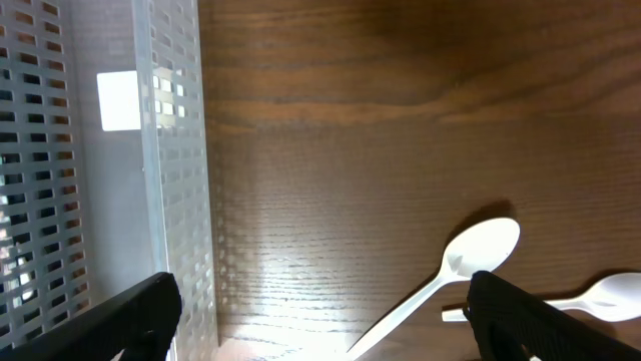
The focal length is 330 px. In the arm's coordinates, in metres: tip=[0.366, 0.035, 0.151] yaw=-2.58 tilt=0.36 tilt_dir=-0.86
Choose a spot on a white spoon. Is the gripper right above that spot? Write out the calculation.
White spoon: at (479, 249)
Where the gripper would land: (330, 207)
Gap right in the picture: about 0.112 m
Gap up in the picture: about -0.028 m
Picture right, in the arm's axes = (cos(yaw), sin(yaw)) = (cos(-2.58), sin(-2.58)) = (-0.846, -0.533)
Picture up, in the arm's axes = (-sin(yaw), cos(yaw)) = (0.533, -0.846)
Move = gap right * picture right + gap up * picture up = 0.112 * (-0.846, -0.533) + (-0.028) * (0.533, -0.846) = (-0.110, -0.036) m
New position = tip + move = (0.366, 0.035) + (-0.110, -0.036) = (0.256, -0.001) m
Distance to move = sqrt((-0.110)^2 + (-0.036)^2) = 0.116 m
Lined up (within 0.02 m)? 0.116 >= 0.02, so no
